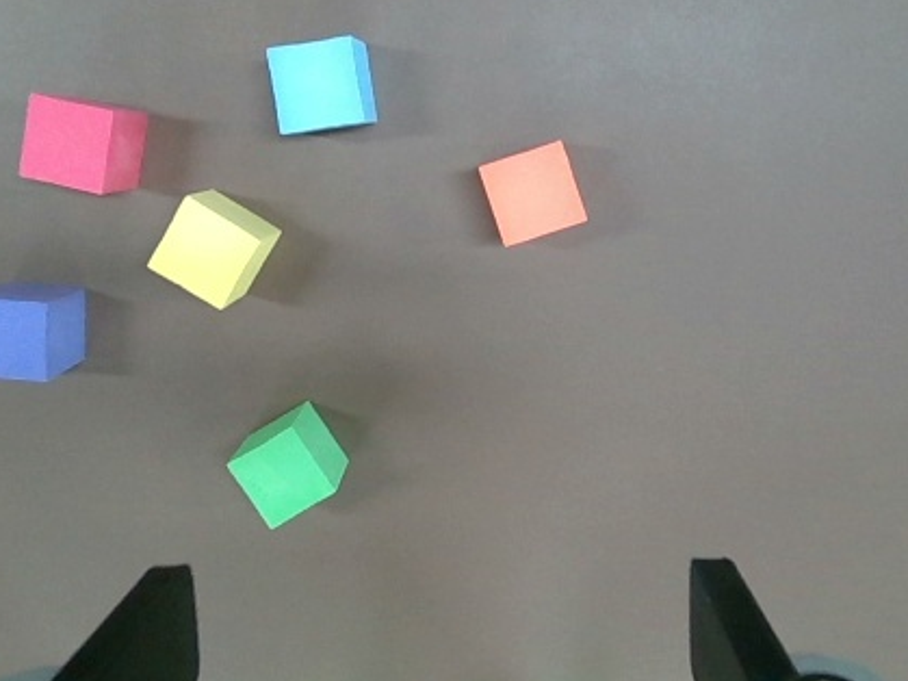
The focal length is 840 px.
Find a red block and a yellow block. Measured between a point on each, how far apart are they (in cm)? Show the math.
Red block: pixel (83, 146), depth ≈ 58.4 cm
Yellow block: pixel (217, 243), depth ≈ 59.8 cm
Difference in the image plane ≈ 11.3 cm
Depth difference = 59.8 - 58.4 = 1.4 cm
Straight-line distance = sqrt(difference in the image plane^2 + depth difference^2) = sqrt(11.3^2 + 1.4^2) = 11.4 cm
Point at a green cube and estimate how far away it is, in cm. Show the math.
Location: (289, 463)
Edge pixels: (245, 494), (332, 438)
Apparent size = sqrt((332 - 245)^2 + (494 - 438)^2) = 103 px
Actual size ≈ 7.7 cm
Depth = focal length * actual size / apparent size = 840 * 7.7 / 103 = 62.8 cm
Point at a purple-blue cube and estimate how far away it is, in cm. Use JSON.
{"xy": [24, 330], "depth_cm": 60.5}
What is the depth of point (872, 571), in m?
0.70
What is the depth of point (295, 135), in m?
0.64
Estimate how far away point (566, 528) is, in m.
0.70
